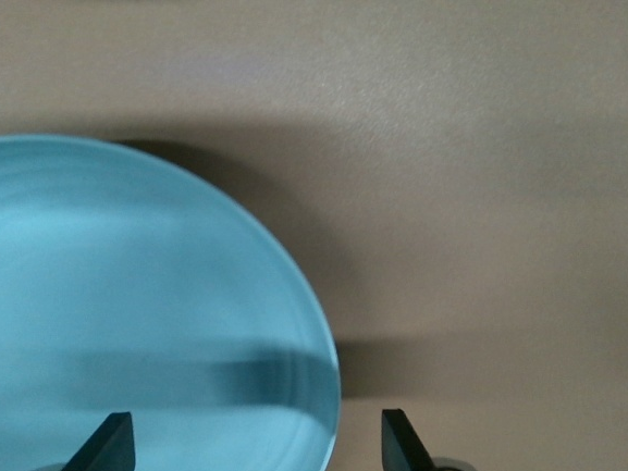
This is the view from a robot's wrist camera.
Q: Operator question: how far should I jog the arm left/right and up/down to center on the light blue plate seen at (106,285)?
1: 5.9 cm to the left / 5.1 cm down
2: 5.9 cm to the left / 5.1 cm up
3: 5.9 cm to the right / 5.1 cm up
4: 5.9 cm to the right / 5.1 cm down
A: 2
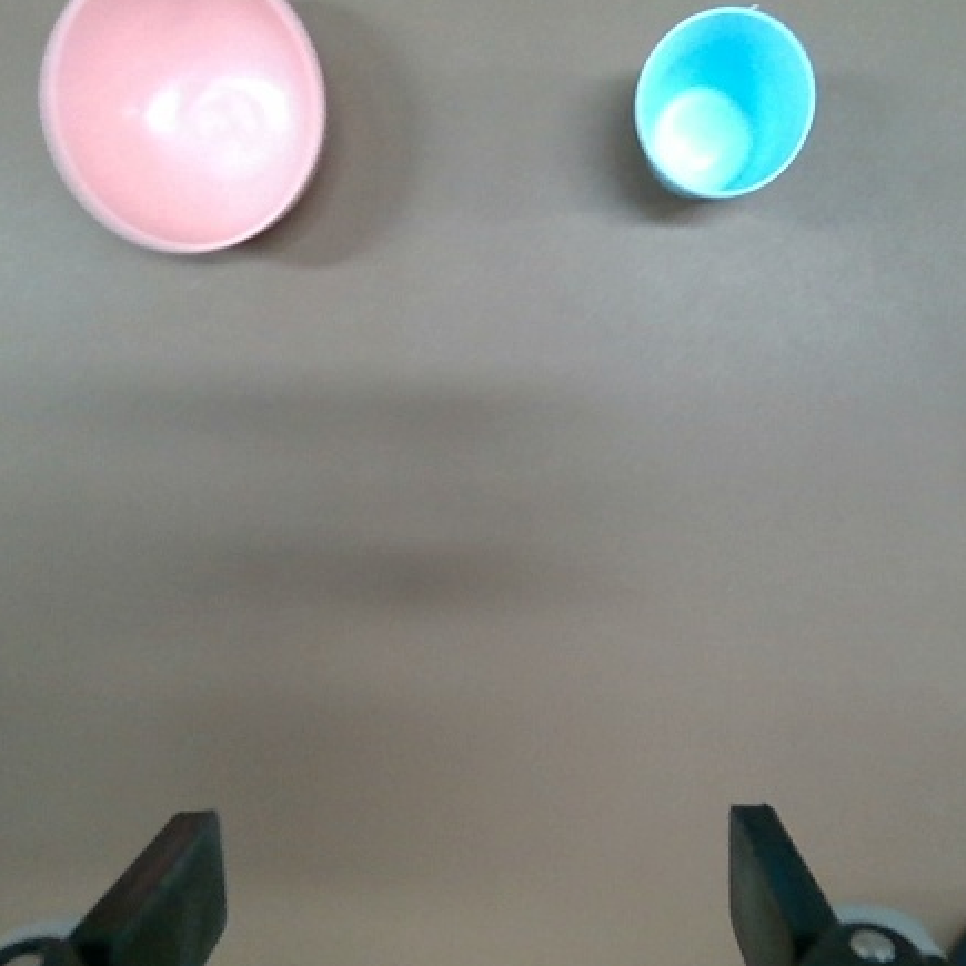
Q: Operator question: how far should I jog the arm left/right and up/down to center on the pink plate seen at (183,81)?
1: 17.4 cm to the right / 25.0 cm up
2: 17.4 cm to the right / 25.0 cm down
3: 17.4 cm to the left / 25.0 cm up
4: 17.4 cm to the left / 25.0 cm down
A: 3
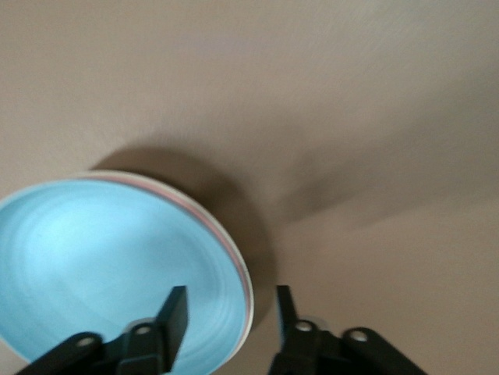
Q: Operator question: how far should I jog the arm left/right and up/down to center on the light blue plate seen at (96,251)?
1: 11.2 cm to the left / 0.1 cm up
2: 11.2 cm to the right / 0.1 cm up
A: 1
